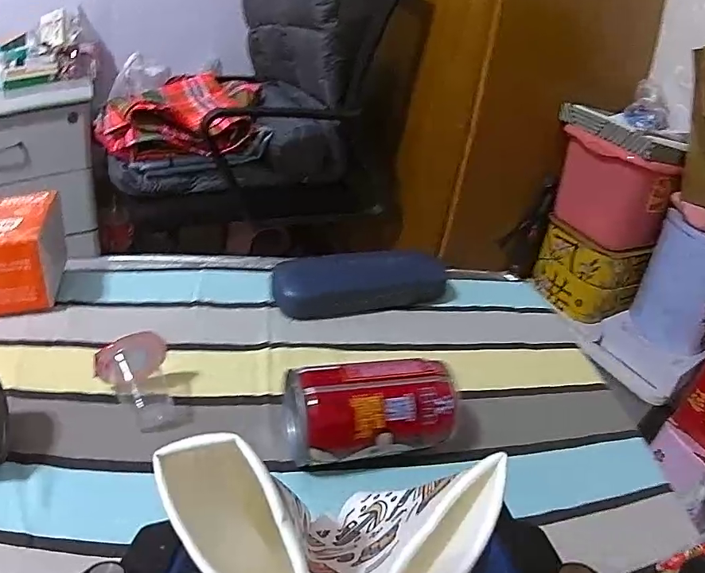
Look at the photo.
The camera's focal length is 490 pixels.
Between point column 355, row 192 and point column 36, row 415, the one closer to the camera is point column 36, row 415.
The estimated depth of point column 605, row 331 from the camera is 87.4 cm.
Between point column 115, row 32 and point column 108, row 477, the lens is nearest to point column 108, row 477.
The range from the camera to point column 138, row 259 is 40.0 cm.
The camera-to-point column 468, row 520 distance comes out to 8.5 cm.
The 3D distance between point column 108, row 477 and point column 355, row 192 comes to 77.7 cm.
